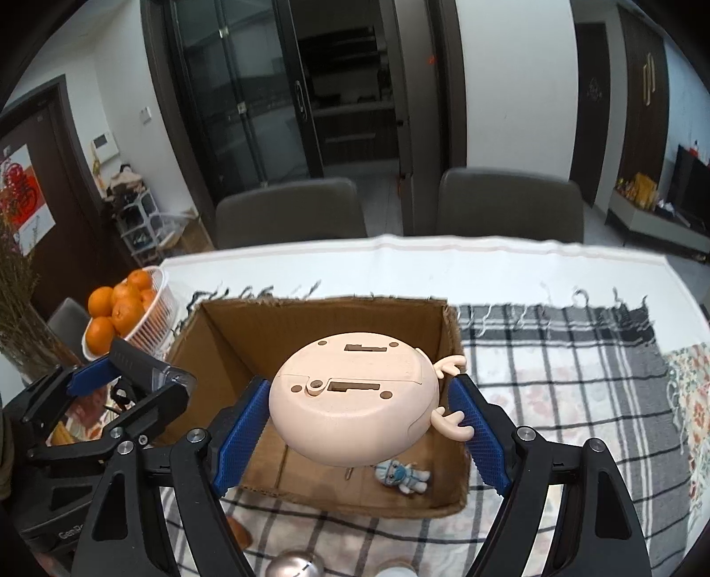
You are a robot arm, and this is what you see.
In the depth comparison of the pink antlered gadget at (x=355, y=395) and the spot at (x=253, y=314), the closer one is the pink antlered gadget at (x=355, y=395).
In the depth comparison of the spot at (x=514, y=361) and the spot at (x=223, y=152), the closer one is the spot at (x=514, y=361).
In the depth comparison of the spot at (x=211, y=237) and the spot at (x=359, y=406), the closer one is the spot at (x=359, y=406).
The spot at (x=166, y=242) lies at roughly 52.7 inches from the camera.
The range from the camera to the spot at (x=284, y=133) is 46.9 inches.
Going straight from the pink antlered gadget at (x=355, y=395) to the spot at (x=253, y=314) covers 6.6 inches.
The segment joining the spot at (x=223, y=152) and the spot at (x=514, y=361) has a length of 66.6 inches.
